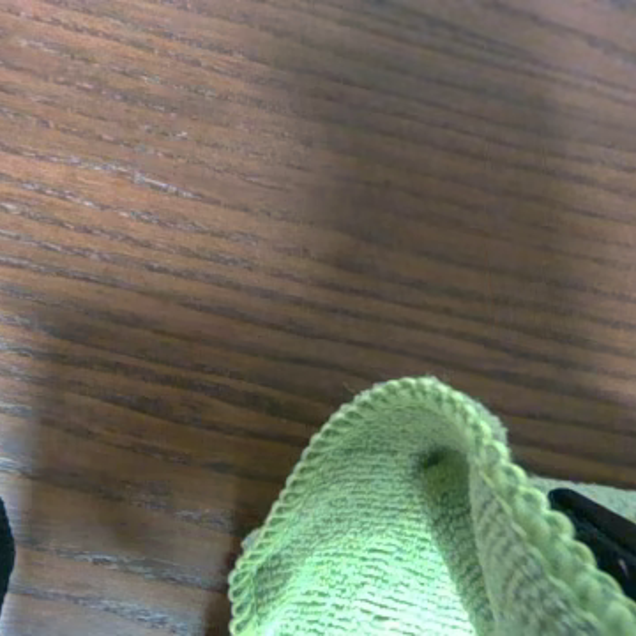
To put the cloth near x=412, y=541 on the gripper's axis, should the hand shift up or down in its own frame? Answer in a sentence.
In the gripper's frame, the vertical direction toward the cloth near x=412, y=541 is down.
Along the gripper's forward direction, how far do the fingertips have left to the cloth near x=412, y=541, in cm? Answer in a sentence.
In the gripper's forward direction, the gap from the tips to the cloth near x=412, y=541 measures 2.0 cm.
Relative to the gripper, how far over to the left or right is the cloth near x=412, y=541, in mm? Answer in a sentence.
Measured sideways from the fingers, the position of the cloth near x=412, y=541 is 33 mm to the right.
